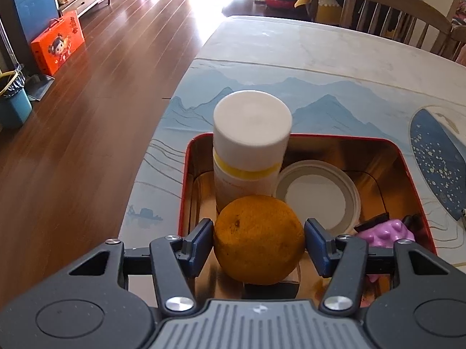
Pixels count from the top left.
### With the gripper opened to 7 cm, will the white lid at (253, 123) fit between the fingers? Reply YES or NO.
YES

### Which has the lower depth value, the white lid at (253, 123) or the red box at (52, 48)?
the white lid

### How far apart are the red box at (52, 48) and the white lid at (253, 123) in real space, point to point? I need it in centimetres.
203.8 cm

